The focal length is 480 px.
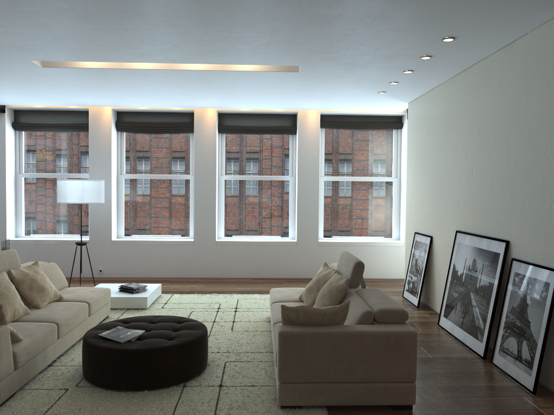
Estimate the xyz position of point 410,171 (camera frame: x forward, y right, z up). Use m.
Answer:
(7.49, 2.08, 0.56)

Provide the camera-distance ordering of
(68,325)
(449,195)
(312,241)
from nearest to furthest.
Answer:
(68,325) → (449,195) → (312,241)

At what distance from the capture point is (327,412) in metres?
3.41

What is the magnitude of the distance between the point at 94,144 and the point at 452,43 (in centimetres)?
625

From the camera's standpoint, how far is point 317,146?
28.2 feet

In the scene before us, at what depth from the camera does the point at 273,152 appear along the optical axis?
29.3ft

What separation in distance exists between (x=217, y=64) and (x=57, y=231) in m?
5.05

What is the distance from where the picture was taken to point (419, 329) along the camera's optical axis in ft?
18.2

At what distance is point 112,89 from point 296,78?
268cm

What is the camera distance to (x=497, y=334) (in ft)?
14.5

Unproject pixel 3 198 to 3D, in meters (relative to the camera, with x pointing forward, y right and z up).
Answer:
(8.42, -4.80, 0.16)

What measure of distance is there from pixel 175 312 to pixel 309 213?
11.1 feet

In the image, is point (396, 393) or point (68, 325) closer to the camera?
point (396, 393)

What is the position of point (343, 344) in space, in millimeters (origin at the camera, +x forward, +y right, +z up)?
(3414, 475, -976)

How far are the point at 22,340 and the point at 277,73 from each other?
3882mm

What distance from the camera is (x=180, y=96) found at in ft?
23.8

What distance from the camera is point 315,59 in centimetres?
515

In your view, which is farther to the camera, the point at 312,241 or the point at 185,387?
the point at 312,241

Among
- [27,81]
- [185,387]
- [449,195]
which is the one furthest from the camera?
[27,81]

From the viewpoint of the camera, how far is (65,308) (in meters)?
4.78

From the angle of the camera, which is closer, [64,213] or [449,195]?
[449,195]

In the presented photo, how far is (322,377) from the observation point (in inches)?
135

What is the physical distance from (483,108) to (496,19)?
1.31 m
